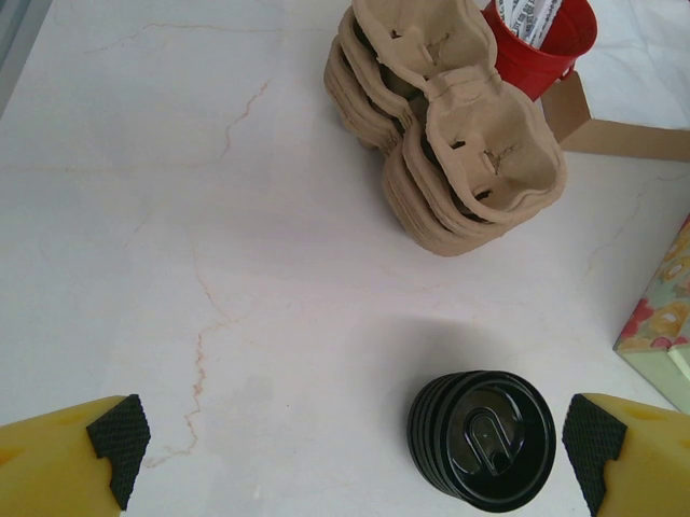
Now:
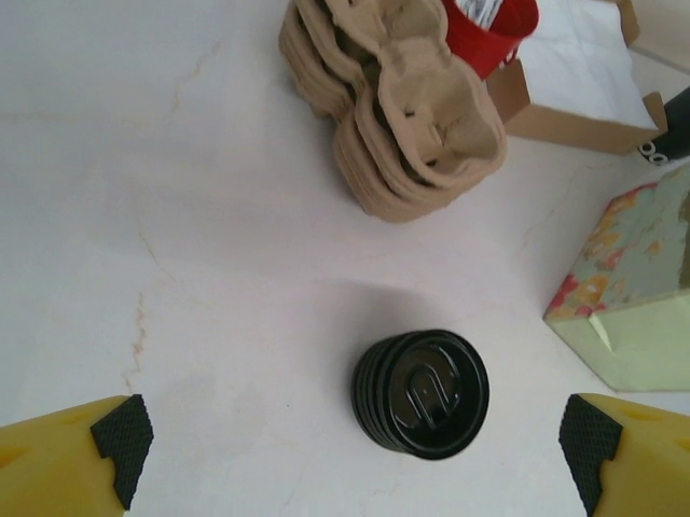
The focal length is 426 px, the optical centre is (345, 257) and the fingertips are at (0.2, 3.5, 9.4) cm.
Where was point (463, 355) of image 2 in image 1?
[526, 399]
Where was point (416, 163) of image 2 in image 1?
[468, 199]
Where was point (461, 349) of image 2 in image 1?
[525, 392]
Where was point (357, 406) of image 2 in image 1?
[413, 447]
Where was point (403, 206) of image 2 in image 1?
[456, 241]
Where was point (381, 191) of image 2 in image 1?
[432, 226]
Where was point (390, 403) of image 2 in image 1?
[448, 447]
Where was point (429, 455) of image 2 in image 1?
[489, 506]
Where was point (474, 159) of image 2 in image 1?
[530, 191]
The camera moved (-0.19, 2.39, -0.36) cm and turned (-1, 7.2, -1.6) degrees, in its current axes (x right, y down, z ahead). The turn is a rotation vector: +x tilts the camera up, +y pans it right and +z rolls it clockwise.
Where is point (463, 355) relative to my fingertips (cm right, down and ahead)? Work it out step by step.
In image 1: (526, 399)
Lens distortion: small
With the camera's turn undone = (526, 399) rotated by (1, -7.2, 1.6) degrees = (461, 389)
Parallax in y = 389 − 355 = 34 px
Pixels from centre = 389 − 257 = 132 px
Depth = (focal length × move down − pixels from centre × move ahead) ÷ parallax = (426 × 2.39 − 132 × (-0.36)) ÷ 34 = (1018.14 − (-47.52)) ÷ 34 = 1065.66 ÷ 34 = 31.3 cm
Right of the camera = (x − centre x) × depth ÷ focal length = (463 − 345) × 31.3 ÷ 426 = 8.7 cm
Down from the camera = (y − centre y) × depth ÷ focal length = (355 − 257) × 31.3 ÷ 426 = 7.2 cm
From the fingertips = (right, down, depth) − fingertips = (8.7, 7.2, 31.3) − (0.2, 3.5, 9.4) = (8.5, 3.7, 21.9) cm
Between the fingers? no
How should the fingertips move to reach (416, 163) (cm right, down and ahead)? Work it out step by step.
In image 1: (468, 199)
Lens distortion: small
With the camera's turn undone = (468, 199) rotated by (1, -7.2, 1.6) degrees = (414, 196)
Parallax in y = 196 − 163 = 33 px
Pixels from centre = 196 − 257 = -61 px
Depth = (focal length × move down − pixels from centre × move ahead) ÷ parallax = (426 × 2.39 − (-61) × (-0.36)) ÷ 33 = (1018.14 − 21.96) ÷ 33 = 996.18 ÷ 33 = 30.2 cm
Right of the camera = (x − centre x) × depth ÷ focal length = (416 − 345) × 30.2 ÷ 426 = 5.0 cm
Down from the camera = (y − centre y) × depth ÷ focal length = (163 − 257) × 30.2 ÷ 426 = -6.7 cm
From the fingertips = (right, down, depth) − fingertips = (5.0, -6.7, 30.2) − (0.2, 3.5, 9.4) = (4.8, -10.2, 20.8) cm
Between the fingers? no
